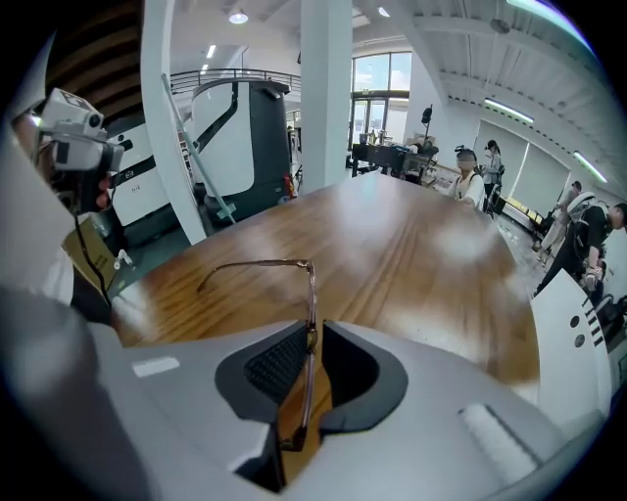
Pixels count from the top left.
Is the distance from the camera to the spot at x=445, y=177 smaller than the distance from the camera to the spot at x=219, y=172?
No
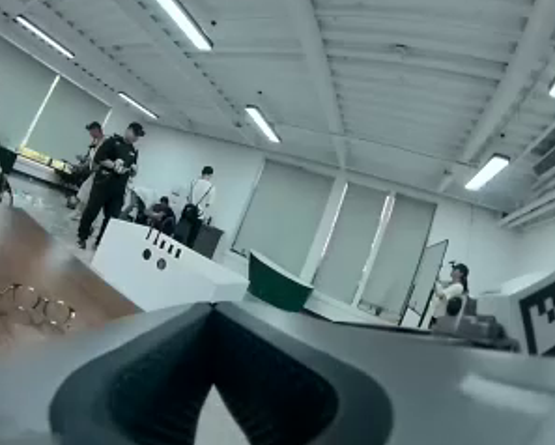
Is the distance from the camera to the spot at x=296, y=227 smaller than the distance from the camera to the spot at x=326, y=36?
No
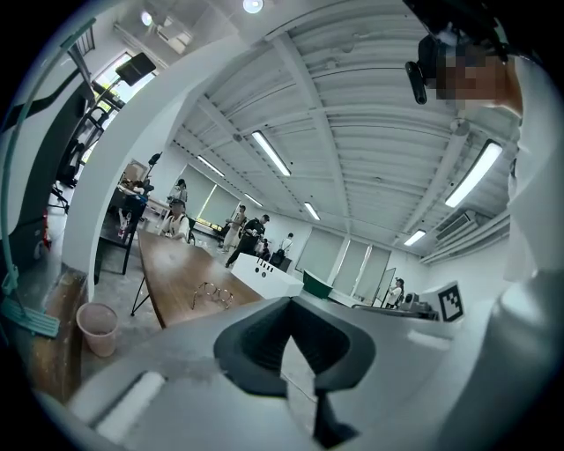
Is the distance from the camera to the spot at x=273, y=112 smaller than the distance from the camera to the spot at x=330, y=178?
Yes
